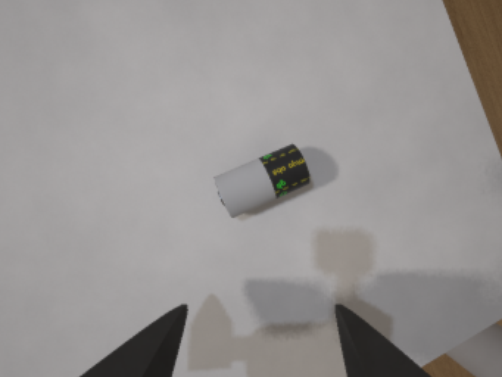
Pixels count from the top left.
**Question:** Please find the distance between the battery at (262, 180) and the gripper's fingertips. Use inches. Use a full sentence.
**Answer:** The battery at (262, 180) sits 2.6 inches from the gripper's fingertips.

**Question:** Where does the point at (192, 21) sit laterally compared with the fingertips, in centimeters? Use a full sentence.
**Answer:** For the fingers to line up with the point at (192, 21), the hand should shift 4.3 centimeters to the left.

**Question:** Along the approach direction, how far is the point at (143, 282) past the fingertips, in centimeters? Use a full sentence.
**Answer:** The axial distance from the jaws to the point at (143, 282) is 2.6 centimeters.

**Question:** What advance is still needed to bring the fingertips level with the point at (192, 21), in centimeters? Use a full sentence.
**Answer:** The gripper's remaining advance to be level with the point at (192, 21) is 8.4 centimeters.

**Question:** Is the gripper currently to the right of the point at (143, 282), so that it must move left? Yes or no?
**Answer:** yes

